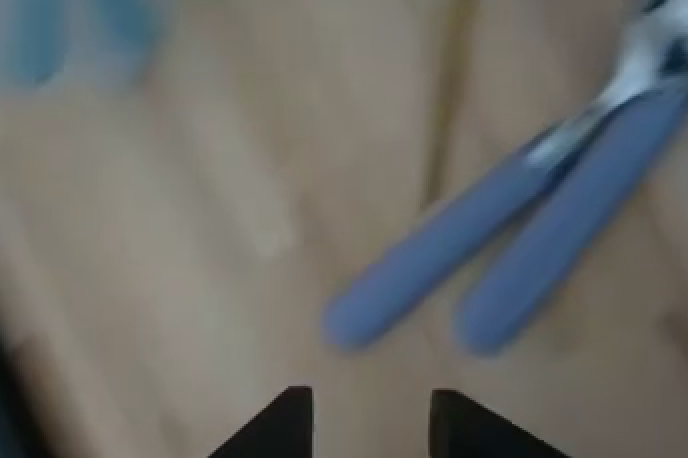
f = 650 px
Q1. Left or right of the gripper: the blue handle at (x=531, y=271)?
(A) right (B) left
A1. (A) right

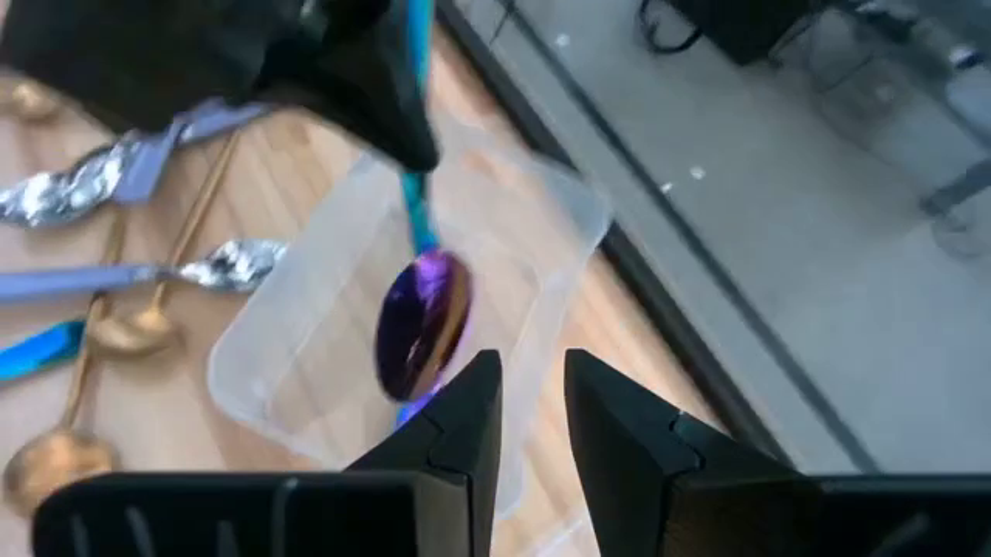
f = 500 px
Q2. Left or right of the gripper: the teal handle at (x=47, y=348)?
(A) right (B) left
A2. (B) left

